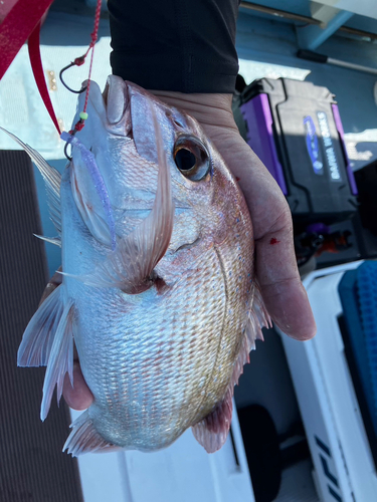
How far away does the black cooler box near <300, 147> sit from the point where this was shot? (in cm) 67 cm
